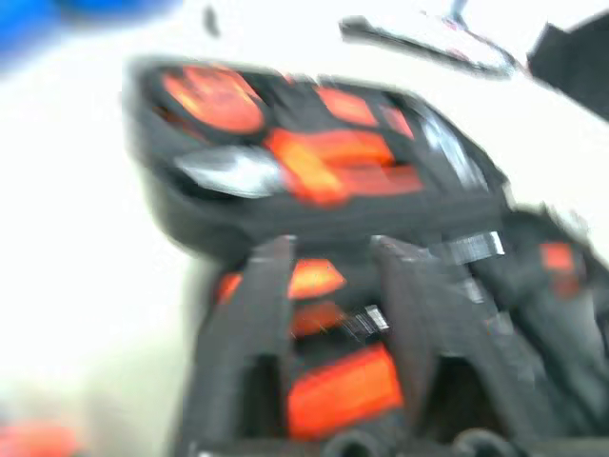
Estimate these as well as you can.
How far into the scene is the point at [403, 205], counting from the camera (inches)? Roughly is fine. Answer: 8 in.
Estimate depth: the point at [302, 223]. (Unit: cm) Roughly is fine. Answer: 16 cm.
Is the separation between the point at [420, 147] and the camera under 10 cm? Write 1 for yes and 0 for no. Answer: 0
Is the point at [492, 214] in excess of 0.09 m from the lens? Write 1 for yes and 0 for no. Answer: 1
